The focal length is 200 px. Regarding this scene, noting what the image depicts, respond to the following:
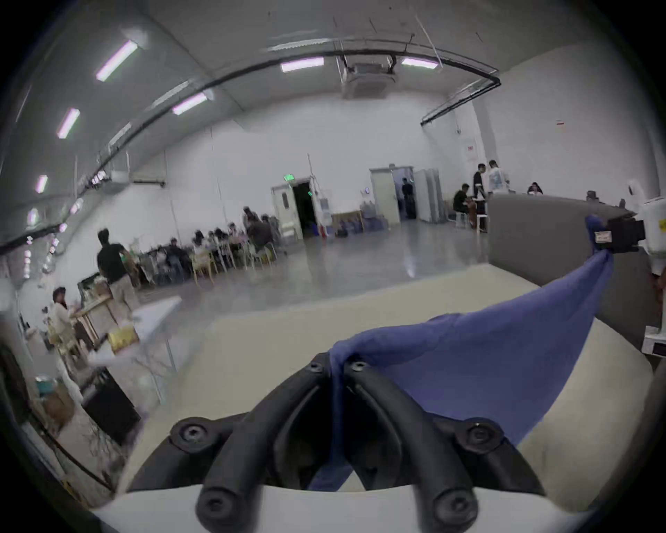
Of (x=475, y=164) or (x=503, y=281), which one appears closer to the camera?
(x=503, y=281)

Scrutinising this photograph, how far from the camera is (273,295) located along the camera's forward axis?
2.793 metres

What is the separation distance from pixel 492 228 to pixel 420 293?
0.737 metres

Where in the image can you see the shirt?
(469, 360)

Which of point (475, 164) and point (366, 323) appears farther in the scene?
point (475, 164)

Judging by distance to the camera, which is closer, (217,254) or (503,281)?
(503,281)

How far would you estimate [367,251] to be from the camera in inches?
164.64

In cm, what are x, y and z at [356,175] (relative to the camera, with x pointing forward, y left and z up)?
(636.1, -80.0, 317.7)

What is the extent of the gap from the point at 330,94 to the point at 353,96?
11.706ft

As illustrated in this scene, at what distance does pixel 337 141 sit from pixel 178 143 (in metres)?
6.517

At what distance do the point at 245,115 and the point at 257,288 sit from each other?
654.1cm

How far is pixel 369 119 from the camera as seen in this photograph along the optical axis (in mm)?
5732

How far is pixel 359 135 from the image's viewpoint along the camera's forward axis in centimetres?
591.5

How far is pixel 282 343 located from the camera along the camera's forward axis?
85.7cm

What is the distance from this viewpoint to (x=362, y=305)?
105.7cm

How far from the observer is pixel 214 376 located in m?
0.662

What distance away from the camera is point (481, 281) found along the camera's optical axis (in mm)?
982

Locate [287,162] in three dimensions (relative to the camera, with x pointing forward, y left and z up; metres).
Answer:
(6.075, 1.580, 3.604)
